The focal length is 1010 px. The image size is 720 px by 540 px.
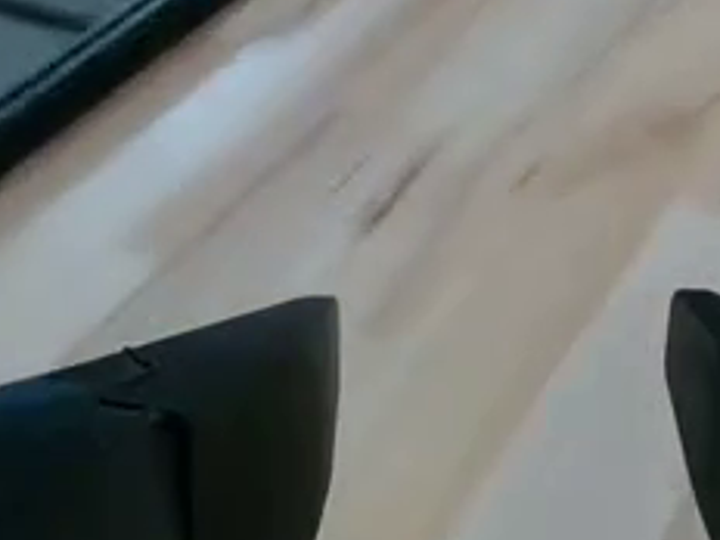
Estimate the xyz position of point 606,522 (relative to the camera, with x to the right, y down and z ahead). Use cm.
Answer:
(5.6, 5.7, 23.3)

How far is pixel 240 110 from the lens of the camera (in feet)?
1.27

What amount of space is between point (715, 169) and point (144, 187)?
19.6cm

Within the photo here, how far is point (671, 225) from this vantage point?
0.29 metres

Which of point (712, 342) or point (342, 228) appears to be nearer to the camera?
point (712, 342)

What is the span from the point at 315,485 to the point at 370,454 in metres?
0.17

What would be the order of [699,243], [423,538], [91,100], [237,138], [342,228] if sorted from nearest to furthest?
[423,538], [699,243], [342,228], [237,138], [91,100]

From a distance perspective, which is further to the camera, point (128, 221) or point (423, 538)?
point (128, 221)

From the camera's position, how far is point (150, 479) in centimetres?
6.3

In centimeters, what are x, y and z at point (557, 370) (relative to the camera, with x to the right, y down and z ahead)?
(5.2, 2.6, 26.7)

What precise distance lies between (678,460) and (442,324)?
0.250 feet

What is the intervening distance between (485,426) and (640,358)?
45 millimetres

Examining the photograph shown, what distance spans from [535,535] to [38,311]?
0.18m

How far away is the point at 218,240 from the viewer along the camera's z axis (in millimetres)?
334

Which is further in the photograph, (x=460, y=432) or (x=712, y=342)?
(x=460, y=432)

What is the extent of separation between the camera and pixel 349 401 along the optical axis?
27.4 centimetres

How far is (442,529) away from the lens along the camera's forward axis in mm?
242

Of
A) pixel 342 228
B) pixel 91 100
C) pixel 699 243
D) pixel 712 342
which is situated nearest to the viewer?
pixel 712 342

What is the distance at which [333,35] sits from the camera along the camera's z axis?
41.3 cm

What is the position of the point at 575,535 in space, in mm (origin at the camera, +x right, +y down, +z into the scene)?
(49, 60, 233)

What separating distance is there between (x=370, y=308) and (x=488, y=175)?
0.216 feet

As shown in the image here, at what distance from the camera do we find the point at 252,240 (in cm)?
33.1

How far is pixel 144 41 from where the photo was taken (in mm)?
426
